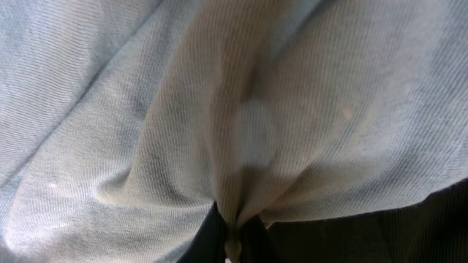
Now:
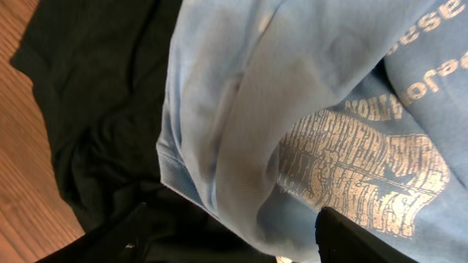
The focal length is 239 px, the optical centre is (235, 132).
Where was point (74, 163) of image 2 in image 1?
out of view
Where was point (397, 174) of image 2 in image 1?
out of view
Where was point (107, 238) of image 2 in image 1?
on the gripper
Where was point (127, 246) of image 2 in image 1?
on the gripper
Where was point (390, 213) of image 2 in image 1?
out of view
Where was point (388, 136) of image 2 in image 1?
out of view
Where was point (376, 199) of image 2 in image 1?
out of view
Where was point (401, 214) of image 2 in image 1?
out of view
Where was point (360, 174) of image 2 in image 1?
out of view
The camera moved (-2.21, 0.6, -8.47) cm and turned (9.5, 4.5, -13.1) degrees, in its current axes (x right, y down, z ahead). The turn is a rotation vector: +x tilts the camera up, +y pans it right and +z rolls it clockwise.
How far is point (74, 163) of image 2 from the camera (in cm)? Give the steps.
Same point in image 1: out of view, so can't triangulate
Estimated depth ≈ 19.3 cm
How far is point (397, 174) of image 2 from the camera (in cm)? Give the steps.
Same point in image 1: out of view, so can't triangulate
Estimated depth ≈ 10.7 cm
